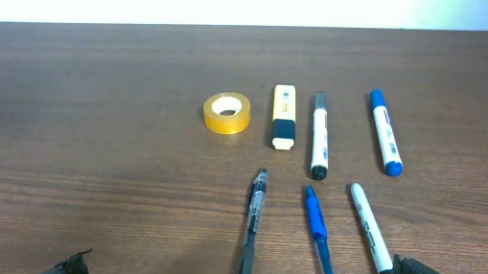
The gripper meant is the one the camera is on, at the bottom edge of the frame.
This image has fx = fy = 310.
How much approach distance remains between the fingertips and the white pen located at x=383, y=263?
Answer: 10.4 cm.
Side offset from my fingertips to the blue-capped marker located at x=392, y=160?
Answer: Right: 14.2 cm.
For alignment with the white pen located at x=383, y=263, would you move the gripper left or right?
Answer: Right.
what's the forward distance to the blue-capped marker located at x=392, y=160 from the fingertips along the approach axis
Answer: 20.0 cm.
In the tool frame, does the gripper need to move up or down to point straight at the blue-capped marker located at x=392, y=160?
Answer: Down.
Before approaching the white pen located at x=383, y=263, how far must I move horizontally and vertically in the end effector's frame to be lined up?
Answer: Right: 10.3 cm and down: 9.4 cm.
